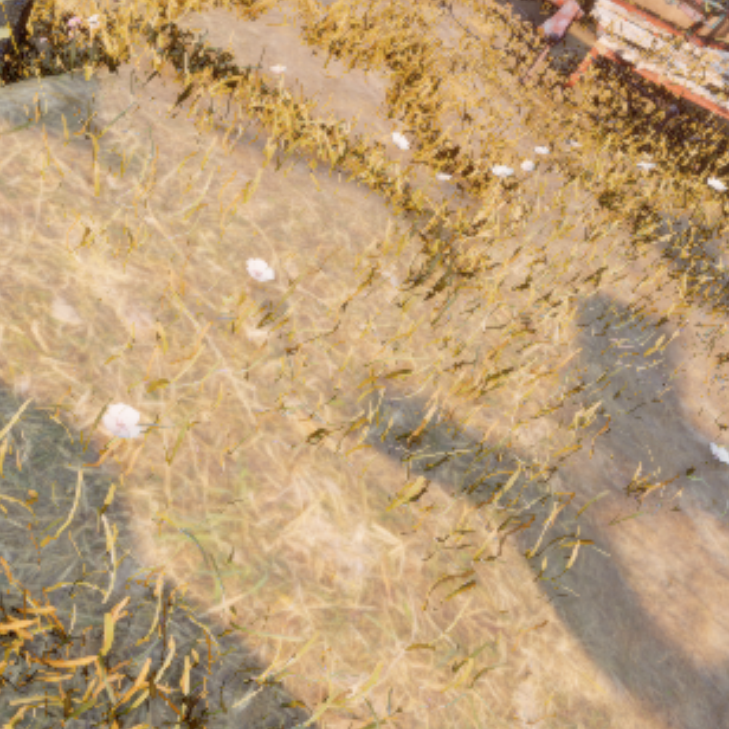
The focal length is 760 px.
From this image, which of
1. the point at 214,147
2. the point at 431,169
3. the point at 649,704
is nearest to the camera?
the point at 649,704

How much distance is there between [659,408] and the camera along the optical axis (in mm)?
8008

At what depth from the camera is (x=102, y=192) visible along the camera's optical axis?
524cm

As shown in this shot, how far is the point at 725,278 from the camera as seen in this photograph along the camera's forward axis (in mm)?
10232

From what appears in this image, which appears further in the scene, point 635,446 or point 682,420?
point 682,420

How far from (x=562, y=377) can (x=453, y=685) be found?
3.72 metres

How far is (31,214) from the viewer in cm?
474

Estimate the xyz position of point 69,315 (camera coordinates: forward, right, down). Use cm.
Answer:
(438, -178, -29)

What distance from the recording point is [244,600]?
12.6 feet

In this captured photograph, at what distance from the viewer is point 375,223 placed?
23.0ft

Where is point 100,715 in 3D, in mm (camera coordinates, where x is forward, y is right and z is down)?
(3095, -1167, 1559)

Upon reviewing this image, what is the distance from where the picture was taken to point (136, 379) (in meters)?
4.35

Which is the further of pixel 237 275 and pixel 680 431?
pixel 680 431

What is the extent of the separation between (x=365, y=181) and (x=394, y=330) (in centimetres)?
206

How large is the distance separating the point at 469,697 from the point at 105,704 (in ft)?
6.85

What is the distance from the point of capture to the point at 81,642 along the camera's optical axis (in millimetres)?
3242

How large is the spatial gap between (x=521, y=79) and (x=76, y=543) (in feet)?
33.9

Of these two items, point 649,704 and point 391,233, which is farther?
point 391,233

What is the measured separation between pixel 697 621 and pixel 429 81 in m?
7.43

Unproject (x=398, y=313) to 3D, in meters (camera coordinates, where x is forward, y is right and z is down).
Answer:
(6.39, 0.24, -0.39)

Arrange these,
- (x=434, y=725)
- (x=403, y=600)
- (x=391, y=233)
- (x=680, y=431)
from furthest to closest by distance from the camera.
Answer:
(x=680, y=431) → (x=391, y=233) → (x=403, y=600) → (x=434, y=725)

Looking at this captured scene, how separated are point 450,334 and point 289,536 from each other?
2913mm

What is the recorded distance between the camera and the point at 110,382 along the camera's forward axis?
167 inches
